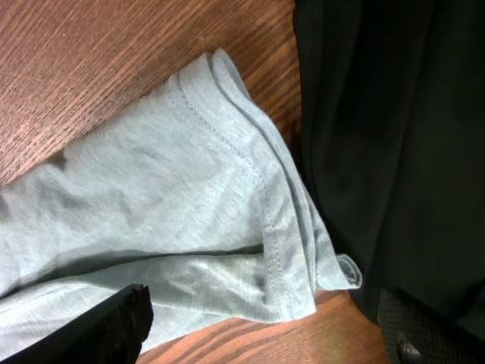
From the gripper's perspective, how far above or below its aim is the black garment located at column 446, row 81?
About 5.1cm up.
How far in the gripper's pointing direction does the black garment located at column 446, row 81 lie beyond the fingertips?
8.4cm from the fingertips.
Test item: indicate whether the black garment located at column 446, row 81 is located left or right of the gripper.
Right, I think.
